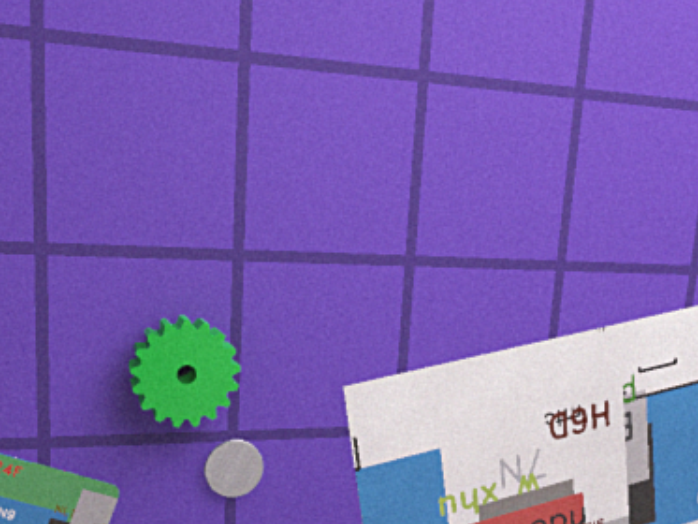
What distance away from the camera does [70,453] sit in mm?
202

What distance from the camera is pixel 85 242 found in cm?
20.2

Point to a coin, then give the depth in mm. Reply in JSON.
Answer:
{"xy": [232, 468], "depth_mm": 219}

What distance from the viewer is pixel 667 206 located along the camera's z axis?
276 millimetres

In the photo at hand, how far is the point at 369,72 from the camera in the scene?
0.23 metres

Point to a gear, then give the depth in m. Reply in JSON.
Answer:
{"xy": [191, 386], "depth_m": 0.203}

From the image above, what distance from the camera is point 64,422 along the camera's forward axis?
0.20 meters

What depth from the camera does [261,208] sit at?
0.725 ft

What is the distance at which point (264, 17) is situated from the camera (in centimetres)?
21.9

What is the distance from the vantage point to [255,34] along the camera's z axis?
0.715 ft
